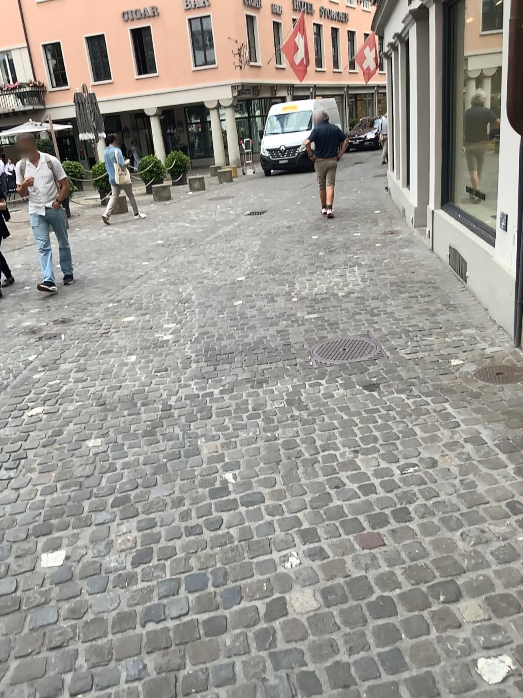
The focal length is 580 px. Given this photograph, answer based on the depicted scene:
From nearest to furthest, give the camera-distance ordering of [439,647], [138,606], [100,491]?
[439,647]
[138,606]
[100,491]

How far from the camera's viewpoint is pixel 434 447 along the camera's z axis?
9.61ft

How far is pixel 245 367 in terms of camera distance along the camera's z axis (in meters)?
4.28

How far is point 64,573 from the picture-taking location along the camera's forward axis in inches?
93.2

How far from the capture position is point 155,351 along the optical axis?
15.8ft

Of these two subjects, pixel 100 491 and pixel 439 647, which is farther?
pixel 100 491

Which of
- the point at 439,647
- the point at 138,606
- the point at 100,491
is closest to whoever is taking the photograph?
the point at 439,647

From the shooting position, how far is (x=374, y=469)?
9.23 feet

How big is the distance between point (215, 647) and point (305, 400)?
1882 millimetres

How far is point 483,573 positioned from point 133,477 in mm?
1729

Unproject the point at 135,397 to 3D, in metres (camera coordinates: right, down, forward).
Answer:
(-0.86, 0.33, 3.99)

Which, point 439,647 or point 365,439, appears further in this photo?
point 365,439

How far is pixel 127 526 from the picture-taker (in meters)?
2.62

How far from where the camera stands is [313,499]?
8.68 feet

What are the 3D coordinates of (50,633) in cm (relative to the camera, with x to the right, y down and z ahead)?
(-74, 101, 208)

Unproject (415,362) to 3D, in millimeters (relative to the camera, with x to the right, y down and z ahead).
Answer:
(1039, 91, 3954)

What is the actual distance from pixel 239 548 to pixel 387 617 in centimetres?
67

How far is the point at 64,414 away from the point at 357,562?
237cm

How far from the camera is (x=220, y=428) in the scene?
11.3 feet

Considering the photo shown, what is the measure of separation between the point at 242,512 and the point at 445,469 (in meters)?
0.96

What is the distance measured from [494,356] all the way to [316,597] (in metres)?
2.41

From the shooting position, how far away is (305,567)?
222cm
